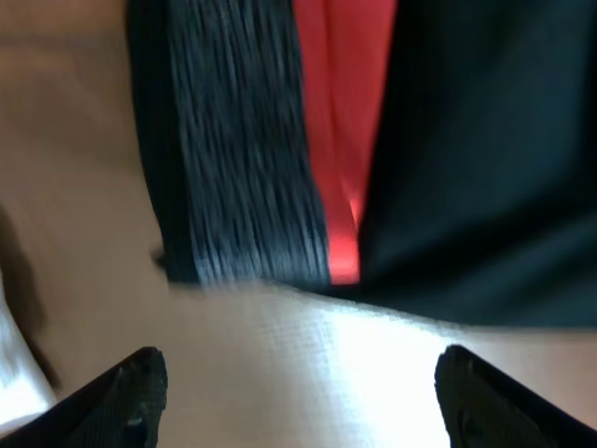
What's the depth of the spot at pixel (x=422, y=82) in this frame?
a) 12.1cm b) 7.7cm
a
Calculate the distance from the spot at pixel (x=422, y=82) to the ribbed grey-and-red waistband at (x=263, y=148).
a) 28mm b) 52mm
b
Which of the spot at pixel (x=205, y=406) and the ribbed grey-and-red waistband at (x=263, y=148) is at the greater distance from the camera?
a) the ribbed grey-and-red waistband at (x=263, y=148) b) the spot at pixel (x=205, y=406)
b
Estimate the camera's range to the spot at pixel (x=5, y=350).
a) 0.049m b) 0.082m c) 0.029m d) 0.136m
d
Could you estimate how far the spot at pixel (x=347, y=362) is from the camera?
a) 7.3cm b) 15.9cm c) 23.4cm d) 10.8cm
b
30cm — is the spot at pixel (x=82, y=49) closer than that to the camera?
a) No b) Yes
b
